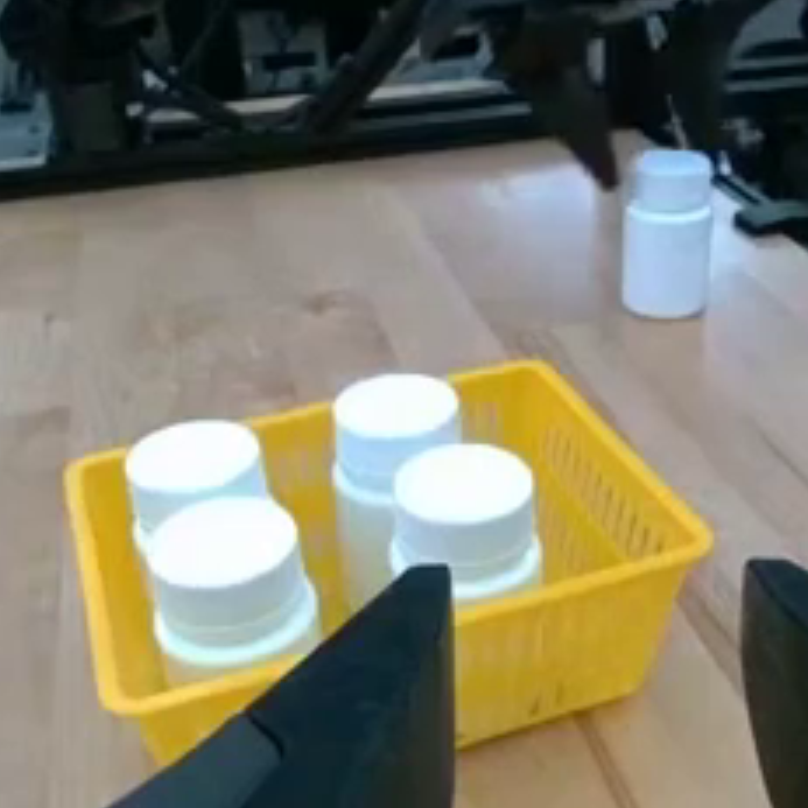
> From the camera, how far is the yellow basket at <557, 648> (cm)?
28 cm
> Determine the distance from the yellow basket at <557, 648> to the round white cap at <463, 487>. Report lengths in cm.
5 cm
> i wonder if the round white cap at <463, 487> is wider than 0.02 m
yes
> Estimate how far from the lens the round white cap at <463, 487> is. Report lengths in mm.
278 mm
